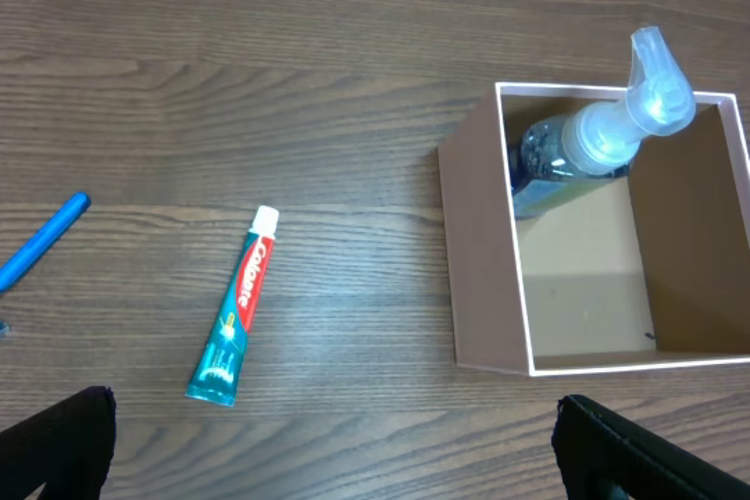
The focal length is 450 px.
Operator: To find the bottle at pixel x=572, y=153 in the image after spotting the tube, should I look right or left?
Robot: Right
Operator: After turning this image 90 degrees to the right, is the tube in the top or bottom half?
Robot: Top
